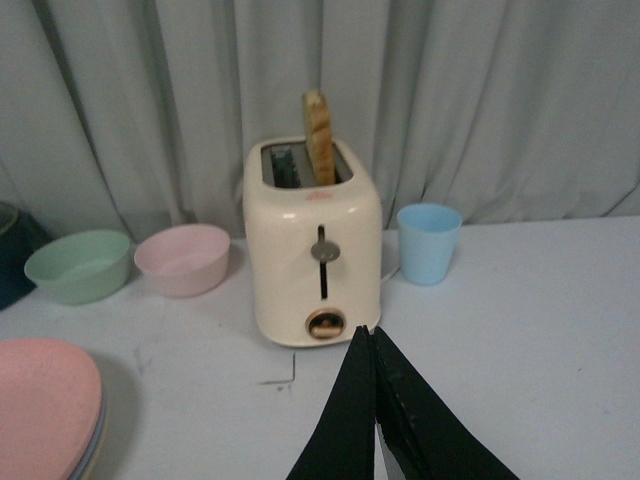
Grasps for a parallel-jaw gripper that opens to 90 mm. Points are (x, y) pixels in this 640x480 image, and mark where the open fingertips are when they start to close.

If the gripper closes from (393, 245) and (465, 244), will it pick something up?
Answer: Yes

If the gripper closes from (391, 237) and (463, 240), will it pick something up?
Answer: Yes

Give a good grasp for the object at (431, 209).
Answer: [[391, 232], [463, 240]]

